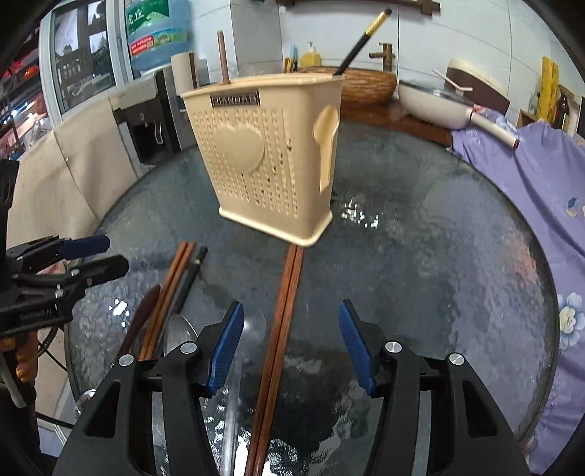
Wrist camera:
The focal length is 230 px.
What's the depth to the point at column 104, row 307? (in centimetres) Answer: 18.5
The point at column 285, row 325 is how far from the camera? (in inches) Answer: 6.7
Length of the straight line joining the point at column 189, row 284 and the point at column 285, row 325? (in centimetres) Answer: 10.3
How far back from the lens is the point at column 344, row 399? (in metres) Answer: 0.128
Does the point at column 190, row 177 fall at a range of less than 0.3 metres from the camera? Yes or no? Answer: no
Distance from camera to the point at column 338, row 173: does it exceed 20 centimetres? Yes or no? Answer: yes
